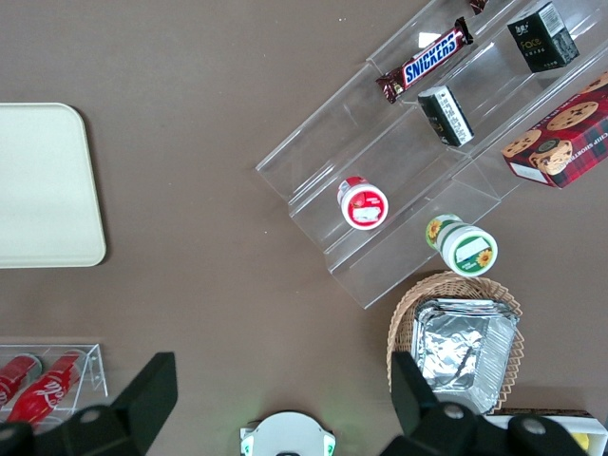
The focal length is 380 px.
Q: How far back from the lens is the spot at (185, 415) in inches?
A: ~28.7 inches
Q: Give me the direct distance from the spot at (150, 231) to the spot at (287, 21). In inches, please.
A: ~15.2 inches
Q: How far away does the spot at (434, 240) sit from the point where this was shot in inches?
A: ~17.3 inches
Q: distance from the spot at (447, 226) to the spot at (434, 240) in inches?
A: ~1.3 inches
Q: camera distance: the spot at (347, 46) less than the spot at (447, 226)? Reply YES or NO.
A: NO
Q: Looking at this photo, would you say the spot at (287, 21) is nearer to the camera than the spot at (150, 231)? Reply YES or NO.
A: YES
